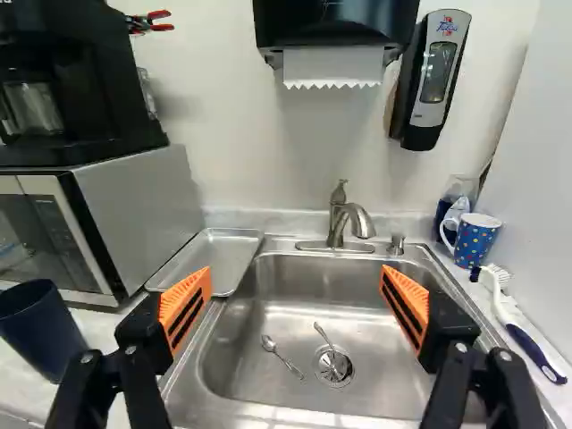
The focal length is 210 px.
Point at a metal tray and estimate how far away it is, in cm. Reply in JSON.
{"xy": [227, 249], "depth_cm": 71.2}
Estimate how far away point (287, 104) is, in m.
0.633
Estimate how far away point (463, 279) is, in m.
0.569
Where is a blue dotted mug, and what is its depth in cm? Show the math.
Location: (477, 230)
Opposite edges: (454, 259), (476, 214)
Size in the image = sqrt((476 - 454)^2 + (259 - 214)^2) = 50 px
True size: about 14.0 cm
Depth = focal length * true size / size in the image = 210 * 14.0 / 50 = 58.8 cm
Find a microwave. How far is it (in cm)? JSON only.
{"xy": [94, 228], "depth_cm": 39.8}
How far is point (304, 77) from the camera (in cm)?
44.4
